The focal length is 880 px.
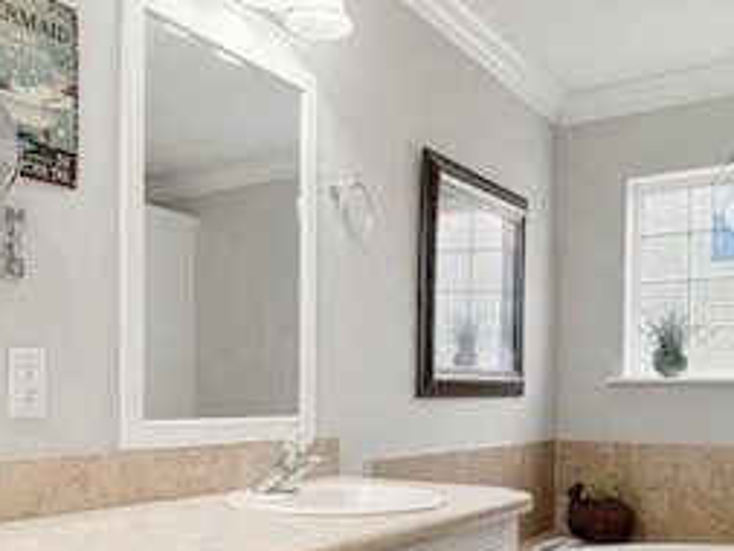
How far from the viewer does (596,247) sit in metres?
3.94

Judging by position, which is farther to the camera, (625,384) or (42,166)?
(625,384)

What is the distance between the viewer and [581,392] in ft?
12.7

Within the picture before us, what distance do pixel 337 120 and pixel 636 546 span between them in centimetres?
200

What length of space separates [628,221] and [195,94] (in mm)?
2442

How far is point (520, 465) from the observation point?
3.47 meters

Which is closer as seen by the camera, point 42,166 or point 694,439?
point 42,166

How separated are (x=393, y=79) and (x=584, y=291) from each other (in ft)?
5.17

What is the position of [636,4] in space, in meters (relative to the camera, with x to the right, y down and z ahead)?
(0.84, -0.84, 3.15)

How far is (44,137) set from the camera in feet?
5.06

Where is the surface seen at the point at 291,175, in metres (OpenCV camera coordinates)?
(-0.20, -0.24, 2.23)

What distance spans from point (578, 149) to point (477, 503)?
2.56 meters

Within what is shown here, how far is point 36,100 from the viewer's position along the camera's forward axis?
60.3 inches

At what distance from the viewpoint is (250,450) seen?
1.97 metres

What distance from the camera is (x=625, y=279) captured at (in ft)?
12.7

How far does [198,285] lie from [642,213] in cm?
254

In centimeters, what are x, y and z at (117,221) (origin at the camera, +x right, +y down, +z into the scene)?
(-48, -10, 169)

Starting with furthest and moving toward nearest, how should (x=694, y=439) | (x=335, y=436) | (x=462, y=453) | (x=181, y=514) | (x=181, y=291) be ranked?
(x=694, y=439)
(x=462, y=453)
(x=335, y=436)
(x=181, y=291)
(x=181, y=514)

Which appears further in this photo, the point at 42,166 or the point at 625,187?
the point at 625,187

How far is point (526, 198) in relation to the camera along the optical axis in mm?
3688

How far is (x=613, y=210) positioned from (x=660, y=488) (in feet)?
3.81

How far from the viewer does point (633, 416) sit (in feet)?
12.3

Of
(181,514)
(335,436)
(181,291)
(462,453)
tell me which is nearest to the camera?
(181,514)
